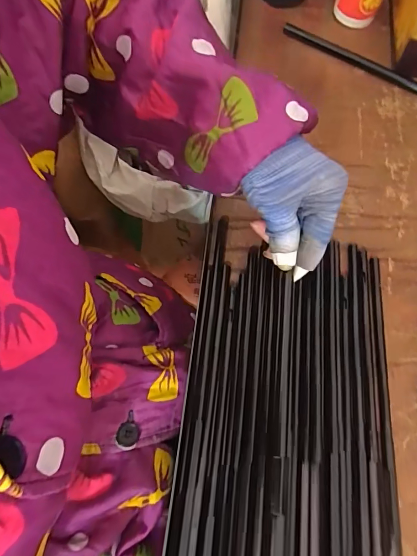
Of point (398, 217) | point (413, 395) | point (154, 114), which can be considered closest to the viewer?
point (154, 114)

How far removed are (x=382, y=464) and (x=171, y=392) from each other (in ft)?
0.65

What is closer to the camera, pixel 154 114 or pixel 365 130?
pixel 154 114

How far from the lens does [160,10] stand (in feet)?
0.75

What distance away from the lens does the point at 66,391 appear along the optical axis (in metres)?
0.21

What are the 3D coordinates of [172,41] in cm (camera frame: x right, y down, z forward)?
(-2.1, -15.7, 22.7)

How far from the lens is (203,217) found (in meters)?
0.48

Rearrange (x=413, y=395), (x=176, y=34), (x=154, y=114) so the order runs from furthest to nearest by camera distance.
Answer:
(x=413, y=395), (x=154, y=114), (x=176, y=34)

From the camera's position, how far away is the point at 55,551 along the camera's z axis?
10.96 inches

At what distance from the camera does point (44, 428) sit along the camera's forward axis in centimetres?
19.4

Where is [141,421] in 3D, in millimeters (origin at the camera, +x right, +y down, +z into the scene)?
(-54, 125, 326)

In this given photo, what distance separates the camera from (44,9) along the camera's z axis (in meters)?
0.23

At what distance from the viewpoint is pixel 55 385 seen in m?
0.21

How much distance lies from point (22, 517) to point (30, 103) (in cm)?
23.8

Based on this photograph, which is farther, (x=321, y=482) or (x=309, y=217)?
(x=321, y=482)

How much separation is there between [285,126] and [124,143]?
0.15 m

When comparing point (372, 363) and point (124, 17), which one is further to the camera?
point (372, 363)

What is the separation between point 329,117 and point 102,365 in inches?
13.83

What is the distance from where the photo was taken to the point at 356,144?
0.35 meters

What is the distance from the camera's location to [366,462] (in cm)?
28.9

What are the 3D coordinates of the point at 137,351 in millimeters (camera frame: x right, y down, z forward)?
(-62, 69, 351)

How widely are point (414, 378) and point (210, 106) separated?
0.917 ft

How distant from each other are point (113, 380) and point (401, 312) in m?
0.27
